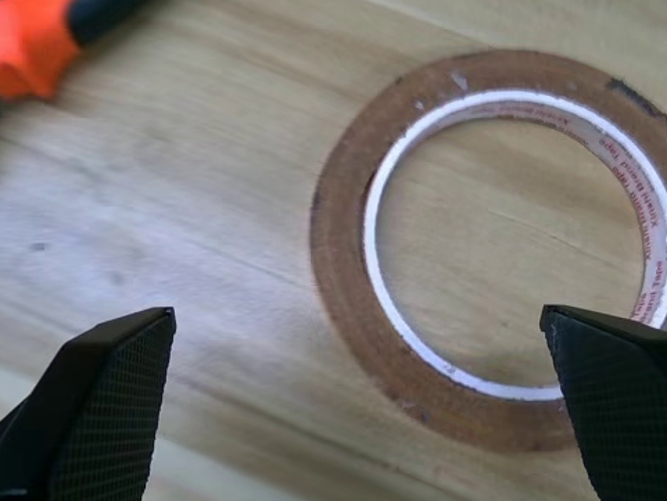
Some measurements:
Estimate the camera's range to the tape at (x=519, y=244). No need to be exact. ~15 cm
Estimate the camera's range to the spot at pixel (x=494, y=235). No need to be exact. ~15 cm
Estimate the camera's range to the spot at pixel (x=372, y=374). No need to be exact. ~14 cm
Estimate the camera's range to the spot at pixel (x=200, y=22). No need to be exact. ~15 cm
